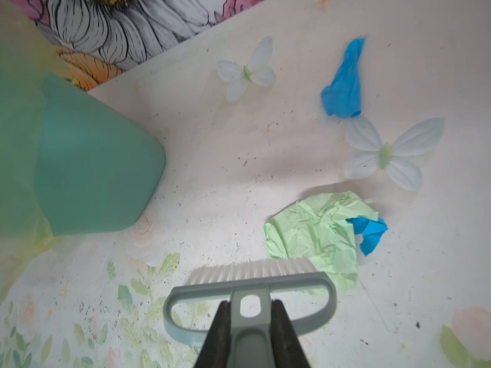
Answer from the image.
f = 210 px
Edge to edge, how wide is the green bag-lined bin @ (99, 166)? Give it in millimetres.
169 millimetres
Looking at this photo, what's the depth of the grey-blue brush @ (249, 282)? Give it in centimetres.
9.8 centimetres
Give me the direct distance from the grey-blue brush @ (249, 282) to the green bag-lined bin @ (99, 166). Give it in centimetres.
27.4 centimetres
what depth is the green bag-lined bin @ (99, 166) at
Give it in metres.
0.271 metres
